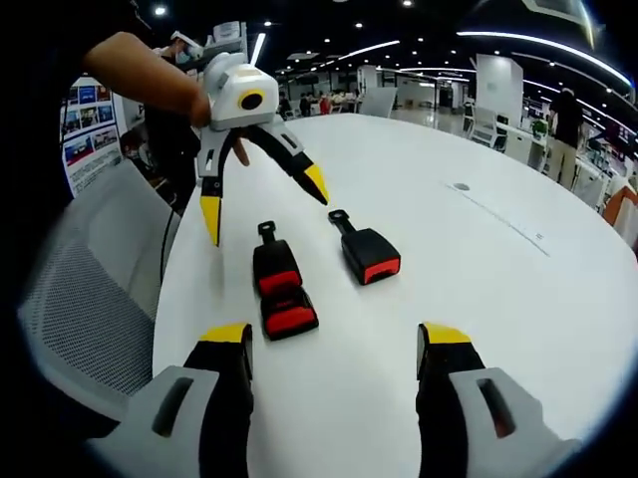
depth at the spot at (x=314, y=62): 472 centimetres
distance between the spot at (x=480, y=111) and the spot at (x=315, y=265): 286 centimetres
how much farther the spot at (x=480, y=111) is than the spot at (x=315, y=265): 145 centimetres
